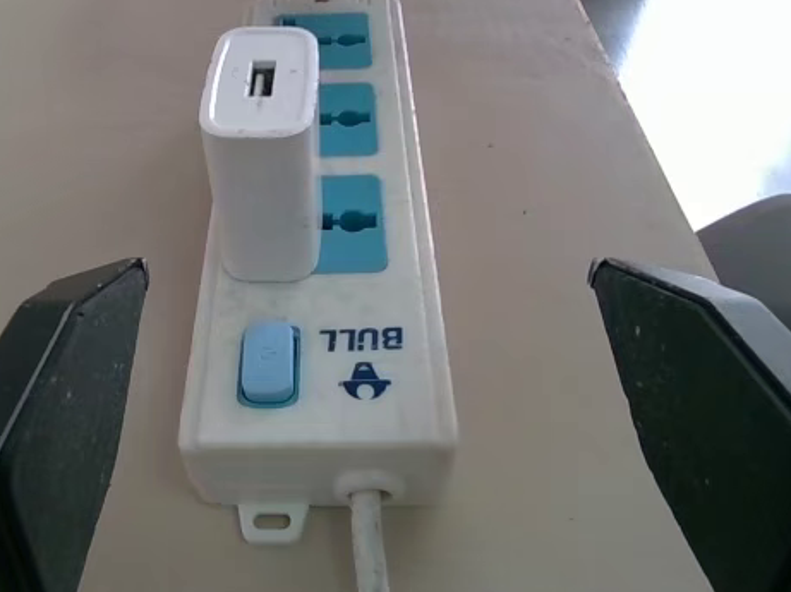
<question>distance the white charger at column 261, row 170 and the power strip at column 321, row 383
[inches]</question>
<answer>1.8 inches</answer>
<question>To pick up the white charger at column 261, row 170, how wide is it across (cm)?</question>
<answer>2.2 centimetres</answer>
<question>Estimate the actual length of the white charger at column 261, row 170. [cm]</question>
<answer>5.7 centimetres</answer>
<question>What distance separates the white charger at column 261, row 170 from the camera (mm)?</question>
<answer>132 millimetres</answer>
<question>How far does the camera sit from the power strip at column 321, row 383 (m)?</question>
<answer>0.141 metres</answer>
